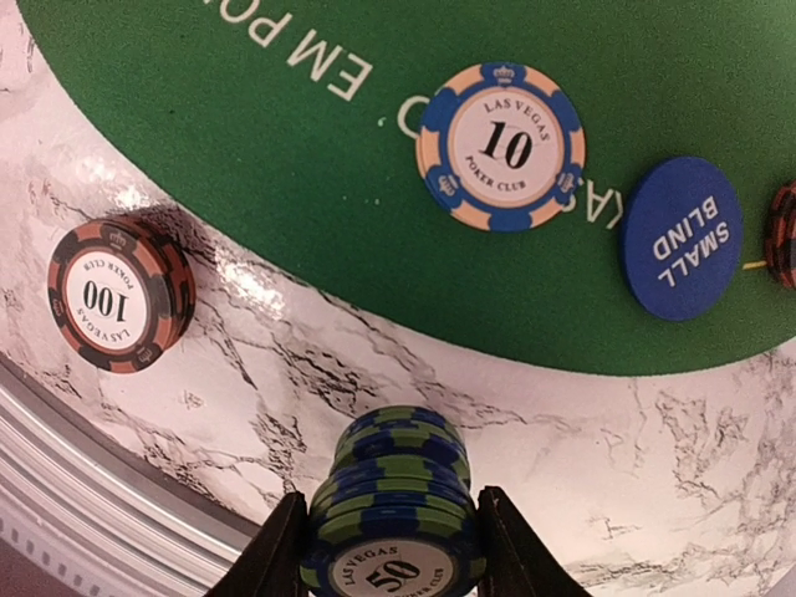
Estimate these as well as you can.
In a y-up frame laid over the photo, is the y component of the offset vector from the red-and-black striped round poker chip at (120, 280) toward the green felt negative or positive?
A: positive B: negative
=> A: positive
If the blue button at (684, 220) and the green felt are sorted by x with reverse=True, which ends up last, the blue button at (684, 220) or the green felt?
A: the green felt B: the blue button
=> A: the green felt
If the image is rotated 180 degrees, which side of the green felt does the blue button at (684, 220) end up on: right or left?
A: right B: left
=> B: left
